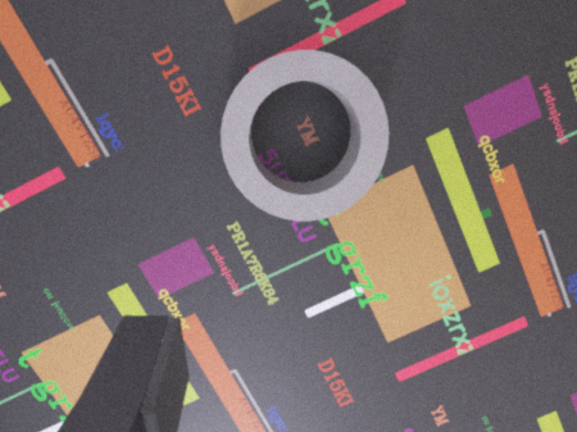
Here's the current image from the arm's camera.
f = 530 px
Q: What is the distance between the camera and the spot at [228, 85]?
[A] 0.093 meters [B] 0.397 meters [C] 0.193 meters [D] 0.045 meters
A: B
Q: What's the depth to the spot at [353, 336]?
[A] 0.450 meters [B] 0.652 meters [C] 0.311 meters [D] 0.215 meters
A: A
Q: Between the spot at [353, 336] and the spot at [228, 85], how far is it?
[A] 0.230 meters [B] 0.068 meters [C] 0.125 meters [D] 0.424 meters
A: A
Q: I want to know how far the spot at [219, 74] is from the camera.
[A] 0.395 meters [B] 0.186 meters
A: A
